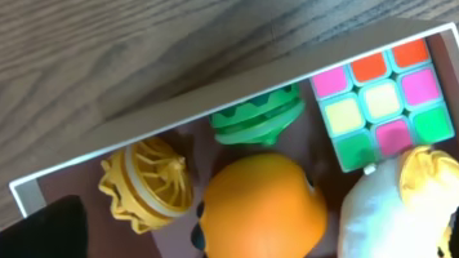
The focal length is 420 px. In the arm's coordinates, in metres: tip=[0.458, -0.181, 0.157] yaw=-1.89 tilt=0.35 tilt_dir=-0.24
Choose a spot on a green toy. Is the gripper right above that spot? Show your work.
Green toy: pixel (252, 123)
Spot straight below the gripper: (276, 112)
Gap right in the image ≈ -0.011 m
Gap up in the image ≈ -0.005 m
Image right, in the arm's axes = (cos(yaw), sin(yaw)) = (cos(-1.89), sin(-1.89)) = (-0.314, -0.949)
Image up, in the arm's axes = (-sin(yaw), cos(yaw)) = (0.949, -0.314)
Move = gap right · image right + gap up · image up = -0.011 · (-0.314, -0.949) + (-0.005) · (0.949, -0.314) = (-0.001, 0.012) m
Goal = tip + move = (0.458, -0.181) + (-0.001, 0.012) = (0.457, -0.169) m
Distance to move = √((-0.001)² + 0.012²) = 0.012 m
Lined up (within 0.02 m)? 0.012 < 0.02, so yes
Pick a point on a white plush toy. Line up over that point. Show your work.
White plush toy: pixel (401, 203)
Spot straight below the gripper: (276, 112)
Gap right in the image ≈ 0.057 m
Gap up in the image ≈ -0.034 m
Image right, in the arm's axes = (cos(yaw), sin(yaw)) = (cos(-1.89), sin(-1.89)) = (-0.314, -0.949)
Image up, in the arm's axes = (-sin(yaw), cos(yaw)) = (0.949, -0.314)
Move = gap right · image right + gap up · image up = 0.057 · (-0.314, -0.949) + (-0.034) · (0.949, -0.314) = (-0.050, -0.043) m
Goal = tip + move = (0.458, -0.181) + (-0.050, -0.043) = (0.408, -0.224) m
Distance to move = √((-0.050)² + (-0.043)²) = 0.066 m
Lined up to begin with (within 0.02 m)? 0.066 ≥ 0.02, so no
